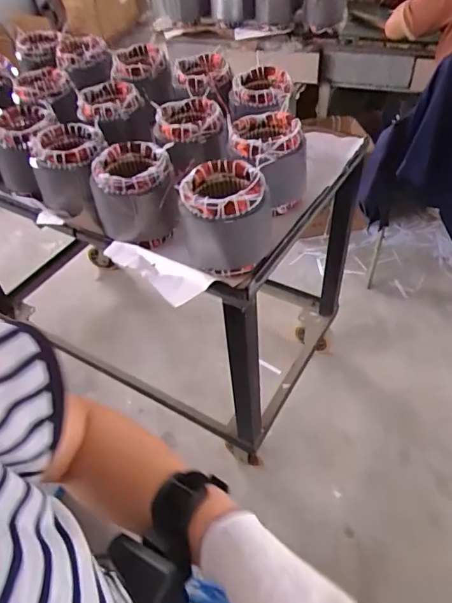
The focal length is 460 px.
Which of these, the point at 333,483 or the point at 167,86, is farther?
the point at 333,483

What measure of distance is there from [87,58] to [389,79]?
1.436 metres

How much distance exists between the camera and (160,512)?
33.6cm

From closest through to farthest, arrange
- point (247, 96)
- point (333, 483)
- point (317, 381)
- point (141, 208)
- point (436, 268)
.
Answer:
point (141, 208) < point (247, 96) < point (333, 483) < point (317, 381) < point (436, 268)

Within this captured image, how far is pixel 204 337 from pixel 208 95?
104.8cm

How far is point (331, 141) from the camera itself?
3.872 feet

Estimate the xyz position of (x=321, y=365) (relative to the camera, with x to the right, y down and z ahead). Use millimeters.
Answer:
(352, 237, 1700)

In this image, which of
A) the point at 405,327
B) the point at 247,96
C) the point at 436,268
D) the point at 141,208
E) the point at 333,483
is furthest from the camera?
the point at 436,268

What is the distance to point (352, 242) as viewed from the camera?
2192mm

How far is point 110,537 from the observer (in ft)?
1.148

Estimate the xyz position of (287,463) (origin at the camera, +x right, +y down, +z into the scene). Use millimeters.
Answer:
(195, 515, 1462)

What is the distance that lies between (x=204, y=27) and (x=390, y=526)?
1.982m

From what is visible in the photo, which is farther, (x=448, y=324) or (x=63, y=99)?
(x=448, y=324)

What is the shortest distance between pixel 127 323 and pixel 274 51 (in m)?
1.358

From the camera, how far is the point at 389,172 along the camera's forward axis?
5.612 ft

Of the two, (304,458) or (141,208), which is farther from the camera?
(304,458)

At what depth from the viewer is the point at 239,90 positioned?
105.6 cm

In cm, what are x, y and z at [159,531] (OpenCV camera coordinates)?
(-4.8, 16.6, 33.2)

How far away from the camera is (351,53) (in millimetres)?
1955

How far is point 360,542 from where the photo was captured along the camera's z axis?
1.312m

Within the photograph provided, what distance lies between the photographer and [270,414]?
1.387 meters

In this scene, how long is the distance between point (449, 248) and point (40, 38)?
185.5cm

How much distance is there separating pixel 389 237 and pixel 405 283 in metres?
0.327
